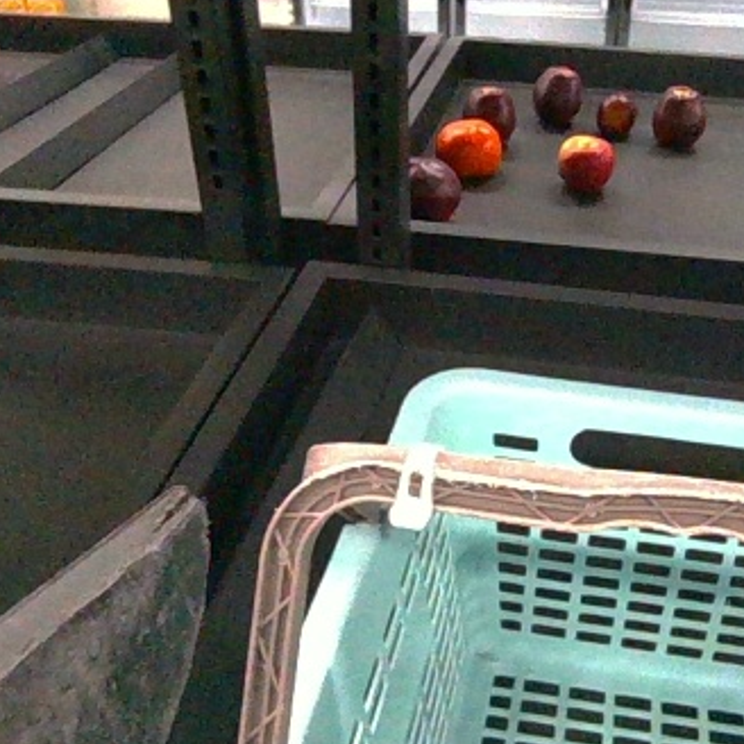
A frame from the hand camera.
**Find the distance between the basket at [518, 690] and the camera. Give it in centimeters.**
It's roughly 54.6 cm from the lens.

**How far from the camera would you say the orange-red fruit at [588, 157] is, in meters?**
Maybe 1.211 m.

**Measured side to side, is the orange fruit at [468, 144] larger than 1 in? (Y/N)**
Y

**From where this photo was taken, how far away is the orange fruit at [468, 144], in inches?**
48.2 in from the camera.

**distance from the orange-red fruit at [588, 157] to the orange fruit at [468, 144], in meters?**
approx 0.163 m

